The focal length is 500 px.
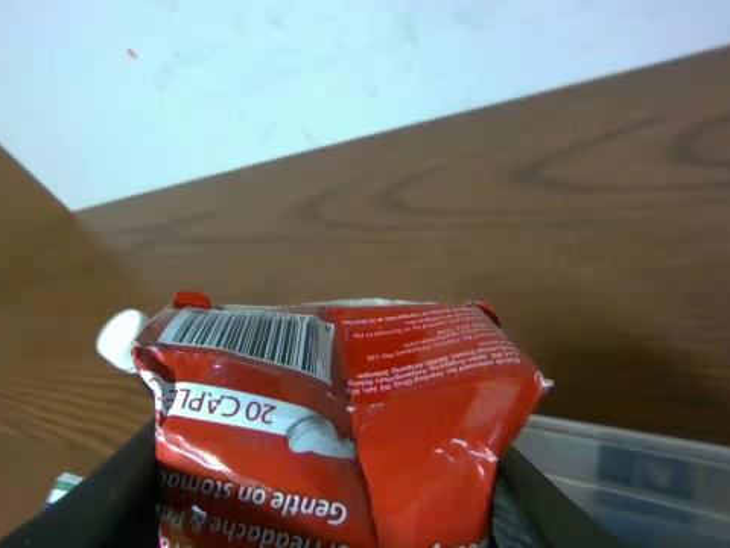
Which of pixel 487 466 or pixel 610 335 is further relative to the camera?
pixel 610 335

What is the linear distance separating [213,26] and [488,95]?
25.8 cm

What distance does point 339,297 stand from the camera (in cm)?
36.5

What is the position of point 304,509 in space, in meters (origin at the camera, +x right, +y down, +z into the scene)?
(-0.008, 0.033, 0.068)

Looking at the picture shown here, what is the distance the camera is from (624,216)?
1.005 ft

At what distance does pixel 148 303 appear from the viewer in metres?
0.477

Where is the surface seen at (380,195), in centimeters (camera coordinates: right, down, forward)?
(1.2, -6.7, 42.7)

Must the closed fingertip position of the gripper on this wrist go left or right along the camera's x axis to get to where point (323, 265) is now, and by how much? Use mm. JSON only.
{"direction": "left", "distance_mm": 26}

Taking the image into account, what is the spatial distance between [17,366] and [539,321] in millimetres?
543

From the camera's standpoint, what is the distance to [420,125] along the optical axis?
1.550 ft

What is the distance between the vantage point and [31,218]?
28.47 inches

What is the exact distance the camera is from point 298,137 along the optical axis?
0.525m

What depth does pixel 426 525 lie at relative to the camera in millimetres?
71

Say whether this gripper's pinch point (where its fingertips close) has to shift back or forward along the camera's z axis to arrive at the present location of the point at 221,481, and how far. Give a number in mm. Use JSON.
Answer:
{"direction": "back", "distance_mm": 26}

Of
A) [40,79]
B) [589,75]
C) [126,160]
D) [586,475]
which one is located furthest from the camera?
[126,160]

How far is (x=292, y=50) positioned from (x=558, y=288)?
0.315 m

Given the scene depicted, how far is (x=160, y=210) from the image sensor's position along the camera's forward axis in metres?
0.616

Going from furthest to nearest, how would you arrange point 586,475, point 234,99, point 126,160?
1. point 126,160
2. point 234,99
3. point 586,475

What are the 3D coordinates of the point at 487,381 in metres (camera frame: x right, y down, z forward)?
(0.019, 0.017, 0.081)

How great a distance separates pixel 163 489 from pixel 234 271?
0.385m

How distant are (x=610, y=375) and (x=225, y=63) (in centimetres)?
42.6

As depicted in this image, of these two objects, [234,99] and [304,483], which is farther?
[234,99]

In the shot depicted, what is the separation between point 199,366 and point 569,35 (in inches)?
15.74

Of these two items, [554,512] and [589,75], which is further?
[589,75]

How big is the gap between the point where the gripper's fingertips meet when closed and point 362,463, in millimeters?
26

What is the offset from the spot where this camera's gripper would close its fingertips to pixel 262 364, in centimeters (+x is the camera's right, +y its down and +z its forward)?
(-0.7, -2.0, -1.9)

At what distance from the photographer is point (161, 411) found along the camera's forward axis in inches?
2.82
